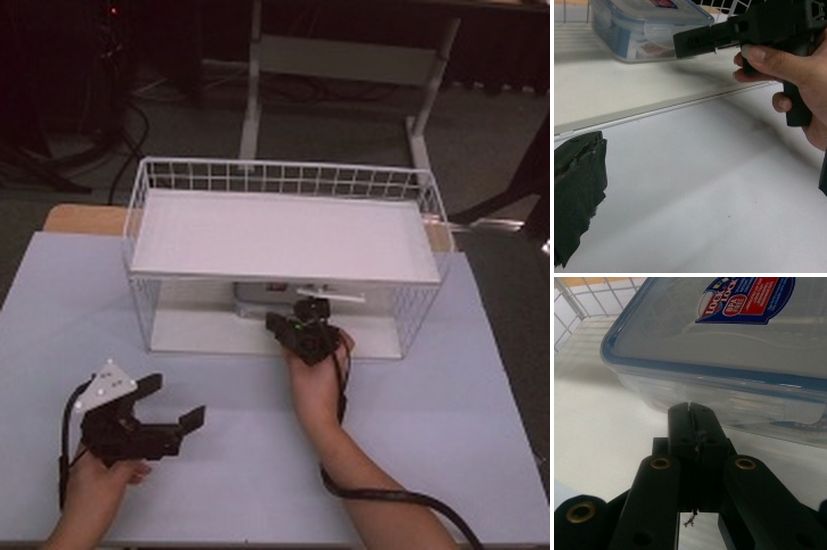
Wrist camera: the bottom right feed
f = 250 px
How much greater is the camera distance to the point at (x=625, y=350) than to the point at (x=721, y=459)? About 1.7 in
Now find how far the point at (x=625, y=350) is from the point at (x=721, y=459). About 2.9 in
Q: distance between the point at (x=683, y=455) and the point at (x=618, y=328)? About 3.4 in
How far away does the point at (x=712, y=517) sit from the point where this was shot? About 4.1 in
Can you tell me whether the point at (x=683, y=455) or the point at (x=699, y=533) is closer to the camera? The point at (x=683, y=455)
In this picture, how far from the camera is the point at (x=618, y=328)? About 5.1 in
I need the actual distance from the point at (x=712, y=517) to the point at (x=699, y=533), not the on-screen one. About 0.3 in
